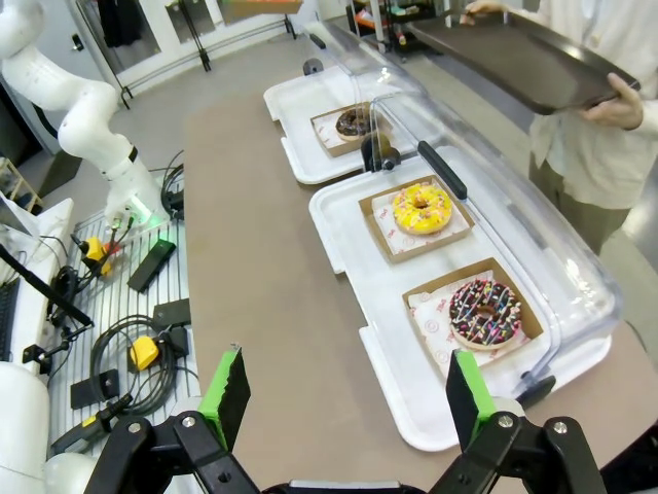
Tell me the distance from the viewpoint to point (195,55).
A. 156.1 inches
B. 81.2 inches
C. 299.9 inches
A. 156.1 inches
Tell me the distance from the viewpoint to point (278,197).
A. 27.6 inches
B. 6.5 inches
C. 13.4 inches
A. 27.6 inches
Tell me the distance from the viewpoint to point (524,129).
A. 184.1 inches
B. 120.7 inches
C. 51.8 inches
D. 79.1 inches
D. 79.1 inches
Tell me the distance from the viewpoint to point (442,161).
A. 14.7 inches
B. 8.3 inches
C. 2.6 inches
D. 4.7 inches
A. 14.7 inches
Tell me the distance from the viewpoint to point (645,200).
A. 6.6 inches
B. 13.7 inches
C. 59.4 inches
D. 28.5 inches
C. 59.4 inches
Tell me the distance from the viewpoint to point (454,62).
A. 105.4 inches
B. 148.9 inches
A. 105.4 inches
